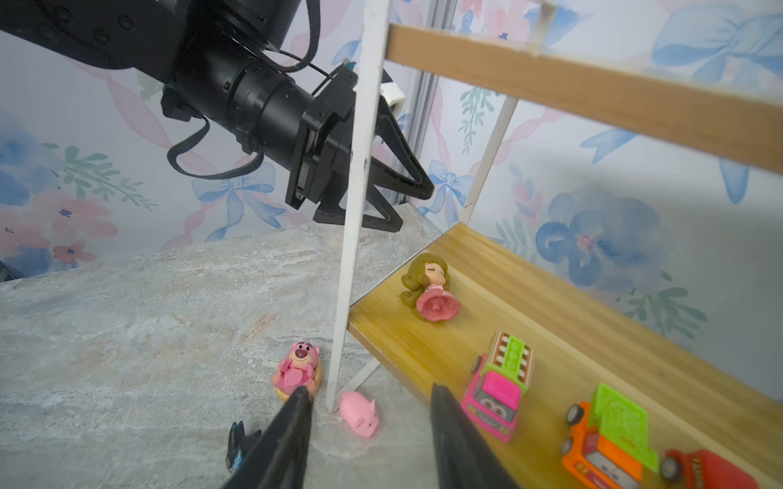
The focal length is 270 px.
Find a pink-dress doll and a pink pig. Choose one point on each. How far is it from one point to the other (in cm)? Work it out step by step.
Pink-dress doll: at (430, 291), depth ≈ 20.1 cm
Pink pig: at (359, 415), depth ≈ 28.9 cm
Gap in the image plane ≈ 14.7 cm
Depth gap = 28.9 - 20.1 = 8.8 cm
Total distance = √(gap in the image plane² + depth gap²) = √(14.7² + 8.8²) = 17.1 cm
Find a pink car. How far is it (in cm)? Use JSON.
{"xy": [498, 389], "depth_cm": 15.6}
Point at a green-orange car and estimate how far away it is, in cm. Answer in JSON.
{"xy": [606, 440], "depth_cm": 14.5}
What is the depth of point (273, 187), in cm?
55.4
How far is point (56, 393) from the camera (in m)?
0.289
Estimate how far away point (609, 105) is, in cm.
7.4
